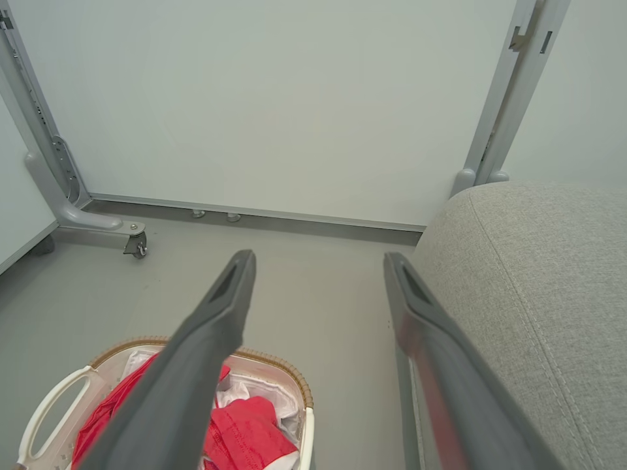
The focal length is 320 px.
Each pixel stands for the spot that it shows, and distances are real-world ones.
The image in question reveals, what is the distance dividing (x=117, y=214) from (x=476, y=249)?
100.3cm

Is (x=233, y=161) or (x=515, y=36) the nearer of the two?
(x=515, y=36)

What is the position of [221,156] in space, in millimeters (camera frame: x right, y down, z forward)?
(-223, -189, 781)

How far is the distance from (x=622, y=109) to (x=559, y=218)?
1.567 ft

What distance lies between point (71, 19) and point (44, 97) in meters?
0.213

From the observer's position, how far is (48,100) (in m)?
0.752

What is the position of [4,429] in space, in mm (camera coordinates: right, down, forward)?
(-510, 319, 461)

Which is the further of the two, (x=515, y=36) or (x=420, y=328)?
(x=515, y=36)

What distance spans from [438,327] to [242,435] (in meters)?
0.339

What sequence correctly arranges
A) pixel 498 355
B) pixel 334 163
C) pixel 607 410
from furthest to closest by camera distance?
pixel 334 163 > pixel 498 355 > pixel 607 410

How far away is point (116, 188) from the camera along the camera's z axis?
876mm

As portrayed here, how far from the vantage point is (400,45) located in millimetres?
608

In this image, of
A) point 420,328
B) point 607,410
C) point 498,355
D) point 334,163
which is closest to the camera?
point 420,328

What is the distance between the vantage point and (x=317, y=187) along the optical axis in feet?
2.599

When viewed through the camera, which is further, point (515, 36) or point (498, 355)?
point (515, 36)

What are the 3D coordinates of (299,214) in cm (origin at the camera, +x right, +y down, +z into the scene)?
(-3.8, -5.5, 84.6)

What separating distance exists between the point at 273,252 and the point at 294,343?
28.9cm

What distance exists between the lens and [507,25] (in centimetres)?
56.8

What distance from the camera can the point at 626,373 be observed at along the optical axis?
20.1cm

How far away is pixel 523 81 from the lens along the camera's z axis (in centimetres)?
61.2

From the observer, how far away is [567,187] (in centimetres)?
40.8

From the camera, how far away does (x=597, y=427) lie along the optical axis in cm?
18.5

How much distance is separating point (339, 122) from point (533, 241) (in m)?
0.480
